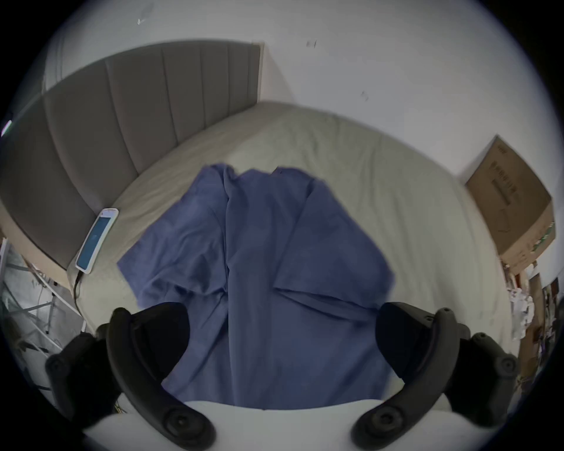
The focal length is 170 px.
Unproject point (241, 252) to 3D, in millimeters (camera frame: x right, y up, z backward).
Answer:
(-55, -36, -219)

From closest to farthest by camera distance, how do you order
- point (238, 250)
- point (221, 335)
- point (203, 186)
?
point (221, 335), point (238, 250), point (203, 186)

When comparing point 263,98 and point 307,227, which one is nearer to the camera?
point 307,227

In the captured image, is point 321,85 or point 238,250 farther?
point 321,85

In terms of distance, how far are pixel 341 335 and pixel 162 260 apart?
0.27 metres

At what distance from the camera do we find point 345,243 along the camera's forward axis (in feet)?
0.82

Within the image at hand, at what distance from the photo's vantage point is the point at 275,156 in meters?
0.39

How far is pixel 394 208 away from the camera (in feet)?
1.10

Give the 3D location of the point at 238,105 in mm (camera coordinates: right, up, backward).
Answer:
(-201, 562, -629)

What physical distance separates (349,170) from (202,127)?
51.1 centimetres

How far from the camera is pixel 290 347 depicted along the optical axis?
16.3 cm

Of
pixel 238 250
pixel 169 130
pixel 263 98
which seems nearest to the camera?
pixel 238 250

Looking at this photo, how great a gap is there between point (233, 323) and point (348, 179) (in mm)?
370

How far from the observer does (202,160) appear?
362 mm

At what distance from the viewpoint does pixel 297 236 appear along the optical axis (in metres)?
0.25

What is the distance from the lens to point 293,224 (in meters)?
0.26

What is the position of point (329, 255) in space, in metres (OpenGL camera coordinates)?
(0.070, -0.042, -0.238)

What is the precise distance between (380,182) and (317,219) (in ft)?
0.84

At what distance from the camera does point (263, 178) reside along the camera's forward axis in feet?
1.02

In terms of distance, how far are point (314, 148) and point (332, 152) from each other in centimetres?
5.2

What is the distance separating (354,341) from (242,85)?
940 millimetres

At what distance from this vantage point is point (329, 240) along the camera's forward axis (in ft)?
0.83

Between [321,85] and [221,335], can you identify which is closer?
[221,335]
